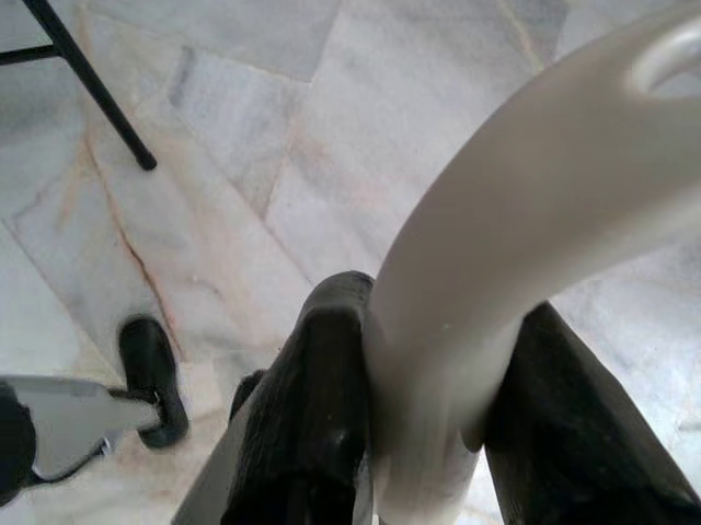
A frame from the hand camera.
(1) Which lies at a shorter distance from the camera: pixel (500, 39) or pixel (490, 431)? Reply in plain English.
Solution: Going with pixel (490, 431).
(2) Which lies at a shorter distance from the camera: pixel (136, 443) or pixel (553, 312)? Reply in plain English.
Solution: Going with pixel (553, 312).
(3) Camera-to-pixel (244, 249) range in millimetres? A rough figure will do. Reply in plain English.
Solution: That's 644 mm.
